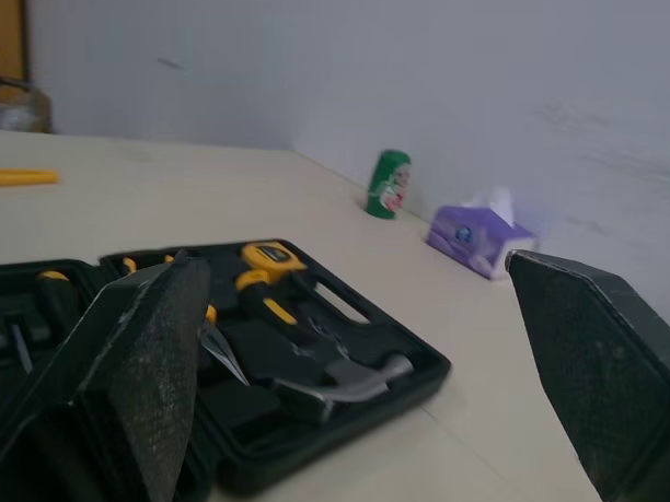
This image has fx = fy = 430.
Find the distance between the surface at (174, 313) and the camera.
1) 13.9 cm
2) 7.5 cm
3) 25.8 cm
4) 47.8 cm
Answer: 2)
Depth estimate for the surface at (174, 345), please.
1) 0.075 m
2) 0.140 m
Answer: 1)
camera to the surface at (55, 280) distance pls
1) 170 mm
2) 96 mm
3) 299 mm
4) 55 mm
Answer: 3)
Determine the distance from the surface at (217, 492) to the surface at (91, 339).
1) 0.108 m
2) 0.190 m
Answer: 2)
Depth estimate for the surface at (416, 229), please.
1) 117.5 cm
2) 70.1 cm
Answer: 2)
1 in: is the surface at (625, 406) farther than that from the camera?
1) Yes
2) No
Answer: 1)
